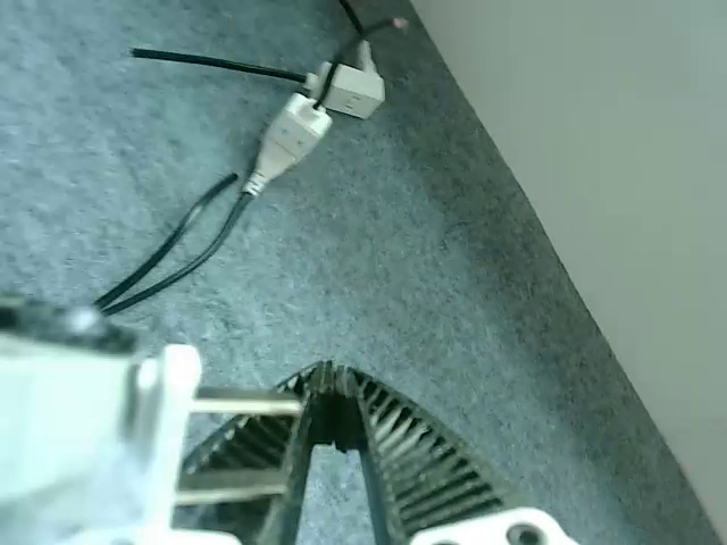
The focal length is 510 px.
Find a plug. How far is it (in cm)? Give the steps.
Pixel: (299, 127)
Edges: (250, 193), (314, 107)
Size in pixels = √((314 - 250)² + (193 - 107)²) = 107 px
Actual size ≈ 7.0 cm
Distance = focal length × actual size / size in pixels = 510 × 7.0 / 107 = 33.4 cm
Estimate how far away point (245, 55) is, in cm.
38.4
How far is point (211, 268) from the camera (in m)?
0.32
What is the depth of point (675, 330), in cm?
44.1
